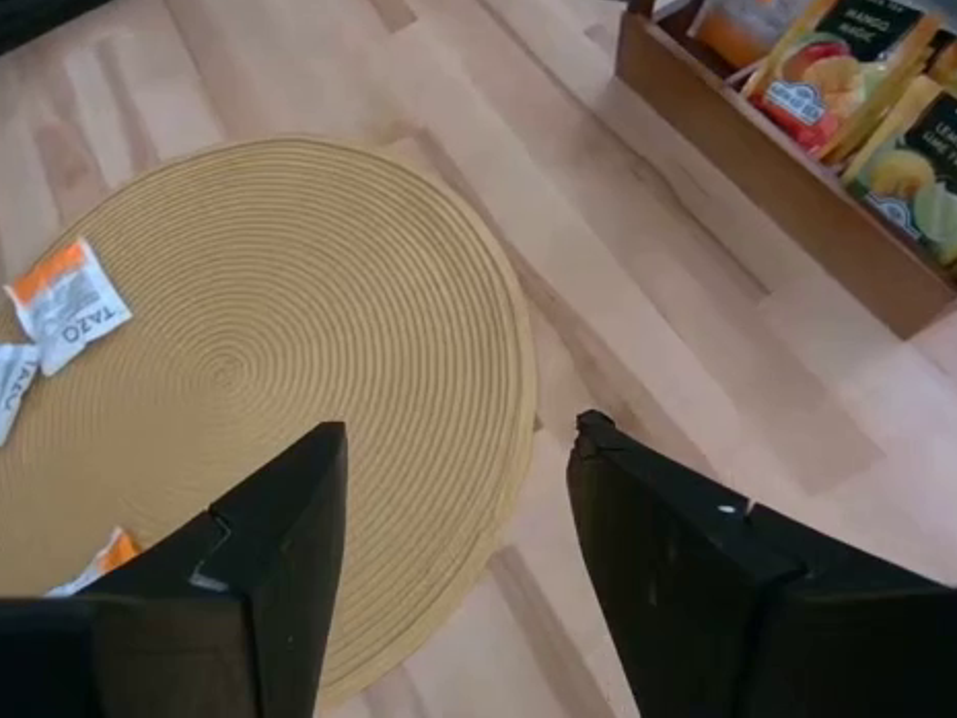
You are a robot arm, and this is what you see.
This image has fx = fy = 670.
Question: what is distance of the orange-and-white square tea sachet at (73, 309) to the camera
A) 435 millimetres
B) 203 millimetres
Answer: A

Question: Hey, how wide's the orange-and-white square tea sachet at (73, 309)?
A) 41 millimetres
B) 63 millimetres
Answer: B

